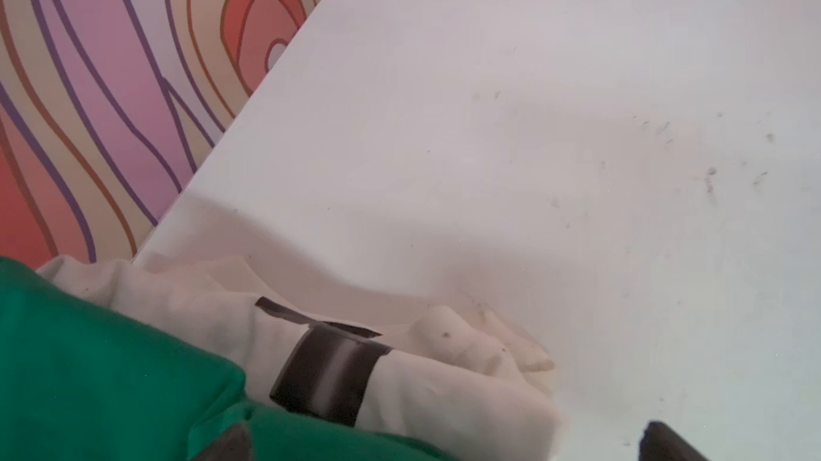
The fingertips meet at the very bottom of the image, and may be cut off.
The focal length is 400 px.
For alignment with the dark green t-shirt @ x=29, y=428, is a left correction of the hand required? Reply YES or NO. YES.
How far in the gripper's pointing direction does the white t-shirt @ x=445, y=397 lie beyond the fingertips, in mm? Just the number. 40
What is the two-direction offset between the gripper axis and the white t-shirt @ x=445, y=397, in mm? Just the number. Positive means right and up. (2, -28)
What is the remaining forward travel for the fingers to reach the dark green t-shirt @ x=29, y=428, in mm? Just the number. 21
